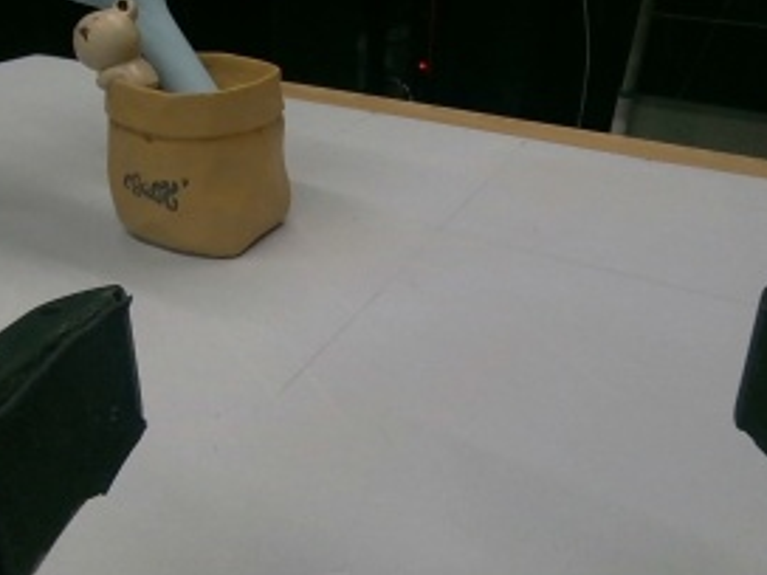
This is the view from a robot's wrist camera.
1. depth from camera for the tan sack-shaped pot
Report lengths in centimetres. Answer in JSON.
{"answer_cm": 25.7}
2. Width of the tan sack-shaped pot please. Report lengths in centimetres. Answer in JSON.
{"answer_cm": 7.7}
